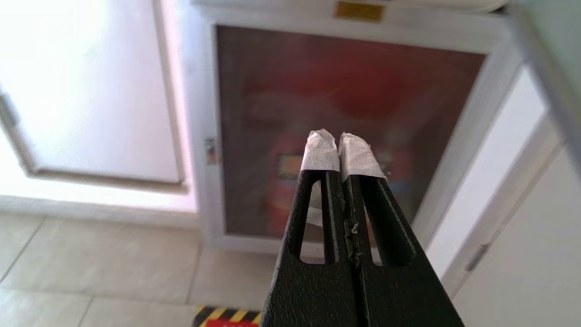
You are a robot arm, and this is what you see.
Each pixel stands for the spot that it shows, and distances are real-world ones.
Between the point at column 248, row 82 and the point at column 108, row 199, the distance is 87 cm.
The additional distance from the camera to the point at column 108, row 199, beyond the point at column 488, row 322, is 56 cm.
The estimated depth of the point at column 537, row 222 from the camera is 72 cm.
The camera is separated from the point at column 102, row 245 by 141 cm.
